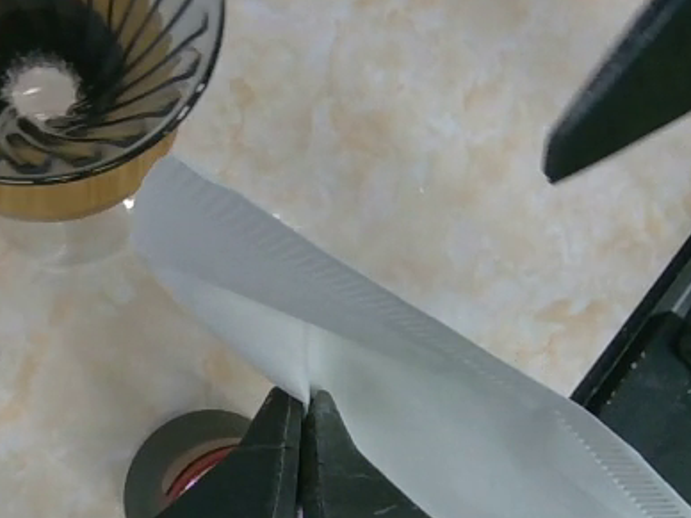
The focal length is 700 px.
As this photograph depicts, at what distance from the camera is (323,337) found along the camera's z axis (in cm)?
13.3

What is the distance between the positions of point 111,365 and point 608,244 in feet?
1.071

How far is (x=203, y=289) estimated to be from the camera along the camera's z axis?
0.127 m

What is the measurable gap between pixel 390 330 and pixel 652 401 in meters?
0.389

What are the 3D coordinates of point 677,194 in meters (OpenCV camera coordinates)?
(0.229, -0.043, 0.501)

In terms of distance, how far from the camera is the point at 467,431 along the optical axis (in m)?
0.142

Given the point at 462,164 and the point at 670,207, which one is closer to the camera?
the point at 462,164

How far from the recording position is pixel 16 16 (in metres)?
0.238

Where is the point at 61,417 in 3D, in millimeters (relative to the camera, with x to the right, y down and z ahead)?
(-149, 83, 349)

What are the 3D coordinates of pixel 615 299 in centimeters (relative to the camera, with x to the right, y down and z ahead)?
(17.7, 2.8, 47.0)

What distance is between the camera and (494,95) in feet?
1.528

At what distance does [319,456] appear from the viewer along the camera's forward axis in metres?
0.101

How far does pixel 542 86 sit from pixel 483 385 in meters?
0.382

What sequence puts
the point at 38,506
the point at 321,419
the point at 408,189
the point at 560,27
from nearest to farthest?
the point at 321,419, the point at 38,506, the point at 408,189, the point at 560,27

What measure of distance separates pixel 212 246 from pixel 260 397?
10.85 inches

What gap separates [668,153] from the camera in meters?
0.504

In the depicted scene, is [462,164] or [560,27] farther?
[560,27]

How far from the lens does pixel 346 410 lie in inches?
5.62

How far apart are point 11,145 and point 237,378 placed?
0.205 m

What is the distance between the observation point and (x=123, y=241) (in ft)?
1.230

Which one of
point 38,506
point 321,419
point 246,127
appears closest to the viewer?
point 321,419

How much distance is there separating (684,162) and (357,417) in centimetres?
44.3
